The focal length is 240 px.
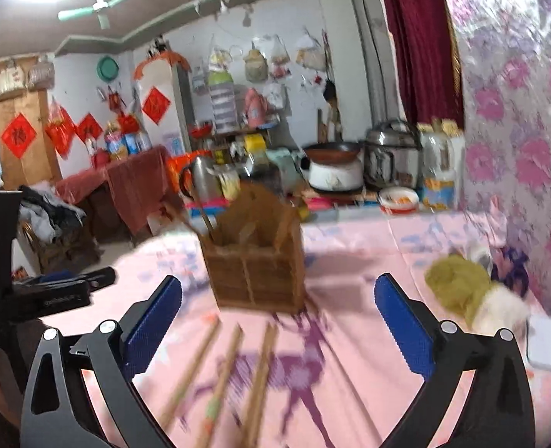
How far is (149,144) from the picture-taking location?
1.871 metres

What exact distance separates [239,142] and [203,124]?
15.27 inches

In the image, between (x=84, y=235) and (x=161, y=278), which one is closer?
(x=161, y=278)

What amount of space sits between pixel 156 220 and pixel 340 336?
82.85 inches

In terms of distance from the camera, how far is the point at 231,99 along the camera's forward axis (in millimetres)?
1973

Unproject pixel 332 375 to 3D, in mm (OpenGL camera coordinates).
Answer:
(65, -177, -229)

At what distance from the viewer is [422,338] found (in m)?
0.062

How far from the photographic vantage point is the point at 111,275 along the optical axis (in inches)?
7.33

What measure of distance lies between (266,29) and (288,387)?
8.951 ft

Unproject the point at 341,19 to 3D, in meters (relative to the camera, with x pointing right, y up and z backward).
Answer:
(0.616, 1.881, -1.519)

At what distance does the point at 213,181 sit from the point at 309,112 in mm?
1597

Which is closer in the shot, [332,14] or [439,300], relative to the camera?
[439,300]

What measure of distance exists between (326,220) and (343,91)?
1.742 metres

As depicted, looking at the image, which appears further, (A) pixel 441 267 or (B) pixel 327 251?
(B) pixel 327 251

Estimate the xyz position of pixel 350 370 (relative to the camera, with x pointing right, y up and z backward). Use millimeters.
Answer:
(87, -173, -229)

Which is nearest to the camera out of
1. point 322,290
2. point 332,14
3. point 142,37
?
point 322,290

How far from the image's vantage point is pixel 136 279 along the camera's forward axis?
19.01 inches

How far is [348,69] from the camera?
176.7 cm

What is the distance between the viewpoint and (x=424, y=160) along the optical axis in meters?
0.605

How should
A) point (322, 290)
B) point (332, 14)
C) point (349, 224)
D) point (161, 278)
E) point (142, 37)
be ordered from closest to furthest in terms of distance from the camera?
point (322, 290) → point (161, 278) → point (349, 224) → point (332, 14) → point (142, 37)

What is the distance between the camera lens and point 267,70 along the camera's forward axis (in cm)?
206.3

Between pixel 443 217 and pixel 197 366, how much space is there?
62.4 centimetres

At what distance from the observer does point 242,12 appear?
1773 millimetres
